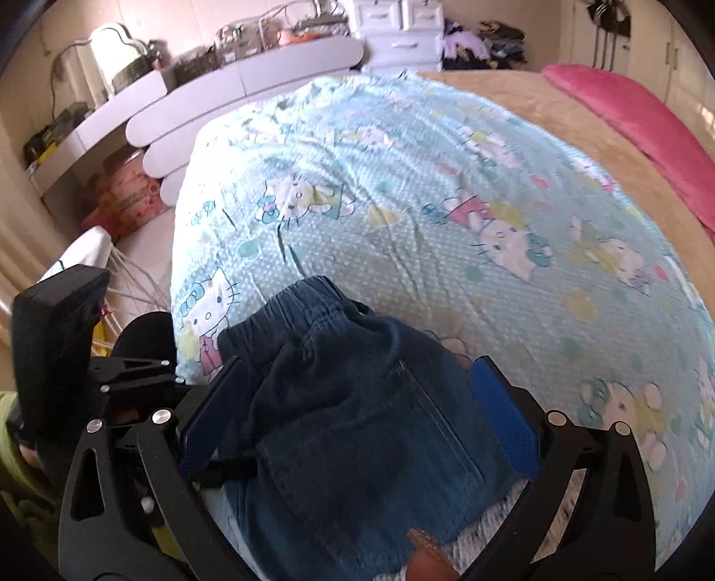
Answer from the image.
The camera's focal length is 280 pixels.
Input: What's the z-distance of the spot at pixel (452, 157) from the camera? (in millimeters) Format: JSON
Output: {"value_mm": 312}
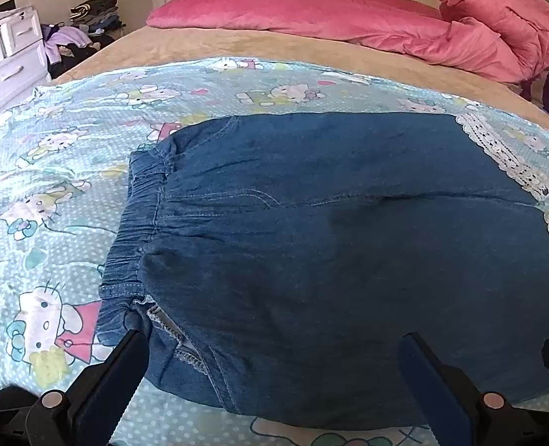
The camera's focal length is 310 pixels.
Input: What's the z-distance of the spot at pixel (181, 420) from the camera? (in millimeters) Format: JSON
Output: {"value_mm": 149}
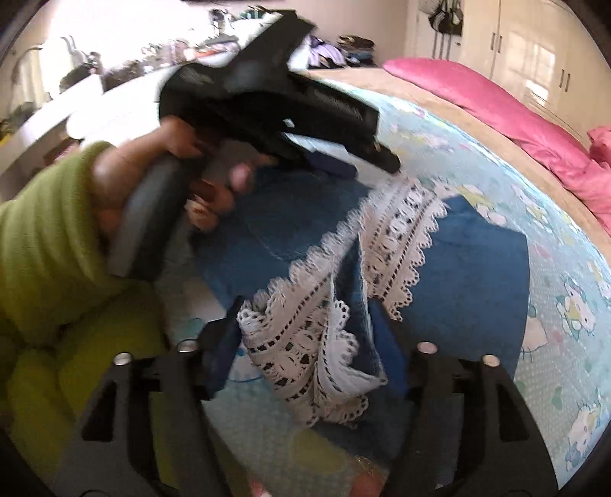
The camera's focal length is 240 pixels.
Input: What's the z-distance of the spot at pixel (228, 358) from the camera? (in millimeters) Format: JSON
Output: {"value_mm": 83}
